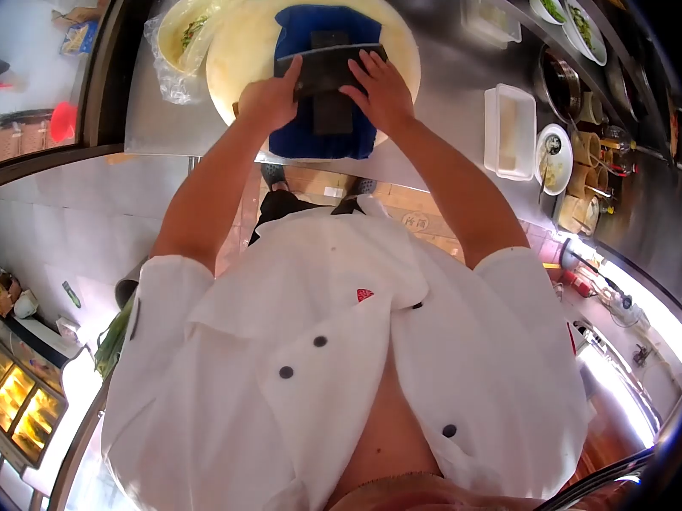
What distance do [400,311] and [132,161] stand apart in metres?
1.728

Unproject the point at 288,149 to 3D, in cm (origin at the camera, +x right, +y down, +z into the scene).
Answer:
(-10.2, -21.1, 48.2)

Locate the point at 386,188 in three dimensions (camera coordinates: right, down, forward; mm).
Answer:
(282, -405, 1534)

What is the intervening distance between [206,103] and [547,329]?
0.742 metres

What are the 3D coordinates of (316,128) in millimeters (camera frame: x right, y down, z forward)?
(-43, -240, 451)

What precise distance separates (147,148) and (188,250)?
0.448 meters

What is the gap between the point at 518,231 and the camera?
0.949ft

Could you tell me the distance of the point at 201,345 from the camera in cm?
17.9

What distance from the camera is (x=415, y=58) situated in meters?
0.445

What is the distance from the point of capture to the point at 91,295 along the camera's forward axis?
4.699ft

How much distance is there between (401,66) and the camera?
0.446 metres

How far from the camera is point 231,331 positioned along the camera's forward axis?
0.196 m

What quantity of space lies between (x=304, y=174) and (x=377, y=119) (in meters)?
0.973

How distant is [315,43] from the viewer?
0.376 metres

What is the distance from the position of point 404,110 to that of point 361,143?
0.443 ft

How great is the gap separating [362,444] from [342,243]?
0.812ft

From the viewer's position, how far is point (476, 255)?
1.058 ft

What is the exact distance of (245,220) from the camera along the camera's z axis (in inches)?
54.24
